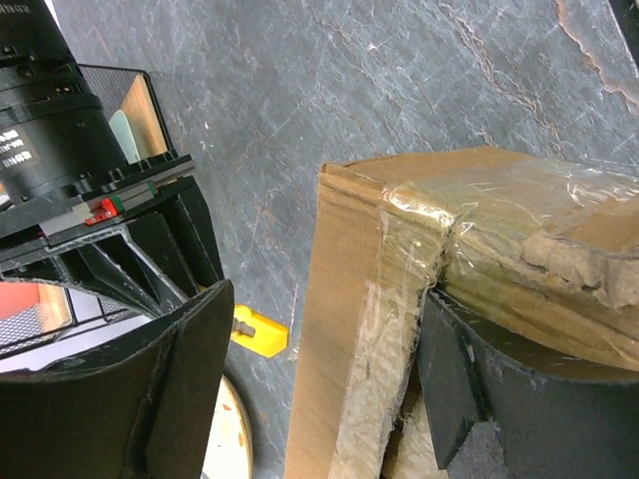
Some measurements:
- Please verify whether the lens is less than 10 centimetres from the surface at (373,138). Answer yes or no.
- no
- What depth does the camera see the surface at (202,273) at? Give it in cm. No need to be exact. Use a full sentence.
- In camera coordinates, the surface at (202,273) has a depth of 21 centimetres.
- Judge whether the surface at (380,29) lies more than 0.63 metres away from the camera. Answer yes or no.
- no
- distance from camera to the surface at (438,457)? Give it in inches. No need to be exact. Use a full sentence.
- From the viewpoint of this photo, the surface at (438,457) is 4 inches away.
